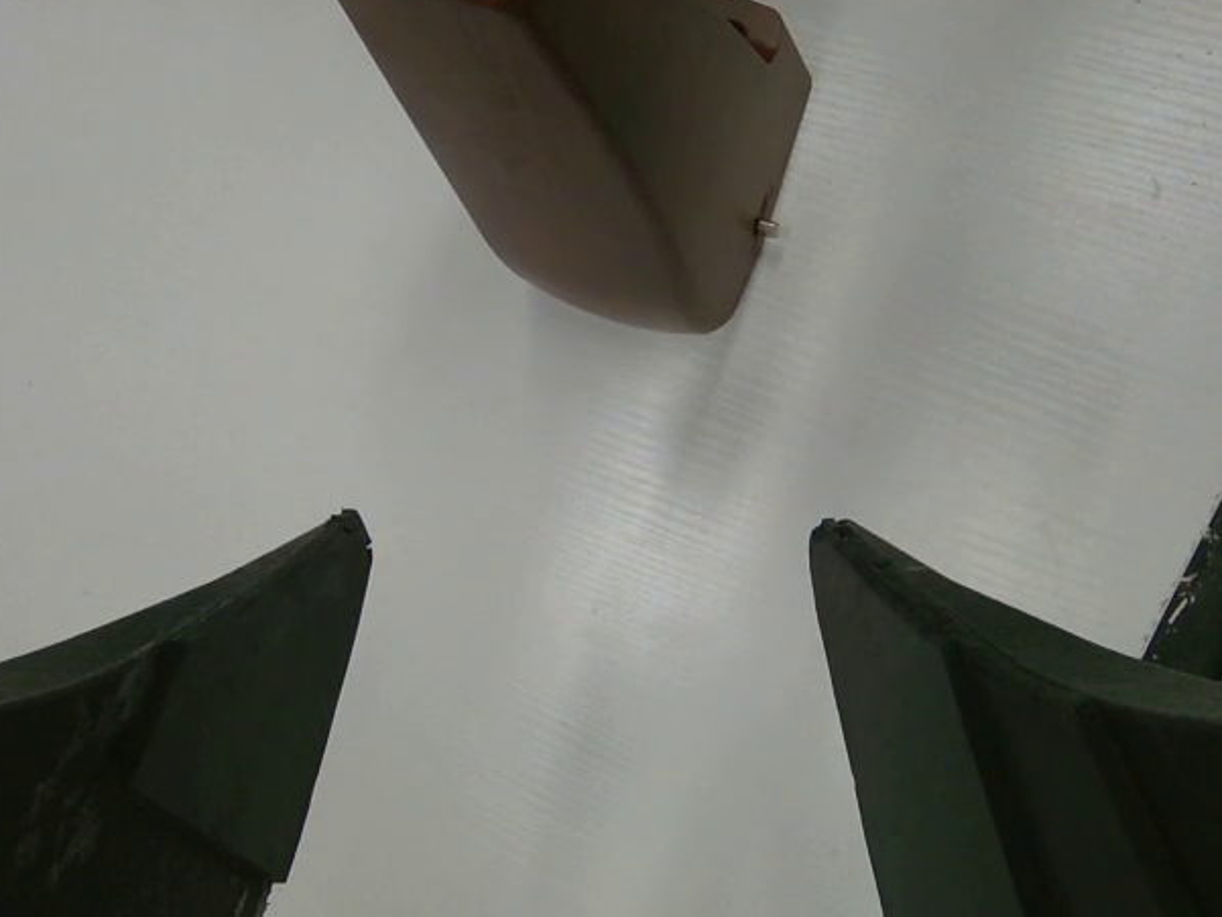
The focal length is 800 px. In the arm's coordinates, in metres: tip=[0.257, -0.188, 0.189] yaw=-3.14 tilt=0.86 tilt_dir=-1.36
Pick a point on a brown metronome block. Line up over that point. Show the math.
Brown metronome block: pixel (608, 104)
Going straight down, the gripper lands at: (710, 471)
Gap right in the picture: about 0.001 m
Gap up in the picture: about 0.083 m
Picture right, in the arm's axes = (cos(yaw), sin(yaw)) = (cos(-3.14), sin(-3.14)) = (-1.000, -0.002)
Picture up, in the arm's axes = (-sin(yaw), cos(yaw)) = (0.002, -1.000)
Move = gap right * picture right + gap up * picture up = 0.001 * (-1.000, -0.002) + 0.083 * (0.002, -1.000) = (-0.001, -0.083) m
New position = tip + move = (0.257, -0.188) + (-0.001, -0.083) = (0.256, -0.271) m
Distance to move = sqrt((-0.001)^2 + (-0.083)^2) = 0.083 m
Lined up before the move (within 0.02 m)? 0.083 >= 0.02, so no
